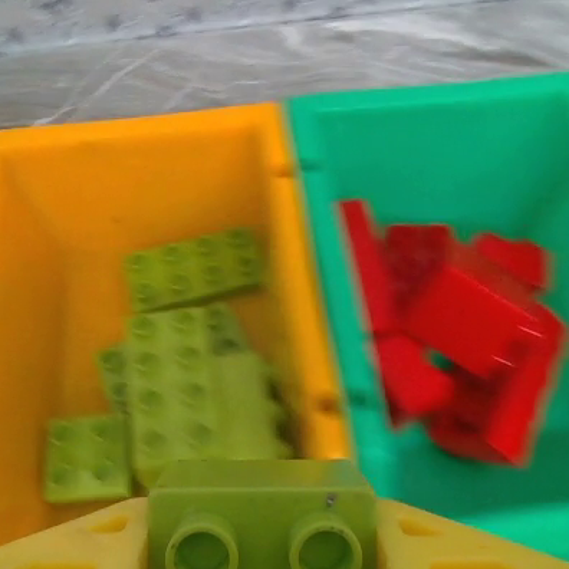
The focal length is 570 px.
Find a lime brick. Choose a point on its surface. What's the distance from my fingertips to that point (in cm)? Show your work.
Where the fingertips would meet: at (262, 532), depth: about 9.3 cm
Lime brick: at (89, 469), depth: about 21.5 cm
Ahead = object depth - fingertip depth = 21.5 - 9.3 = 12.2 cm
Right of the fingertips: about -6.4 cm
Down from the fingertips: about 2.2 cm
Straight-line distance = sqrt(ahead^2 + right^2 + down^2) = sqrt(12.2^2 + (-6.4)^2 + 2.2^2) = 14.0 cm
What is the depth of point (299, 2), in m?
0.363
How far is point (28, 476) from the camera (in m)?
0.204
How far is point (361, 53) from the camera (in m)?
0.340
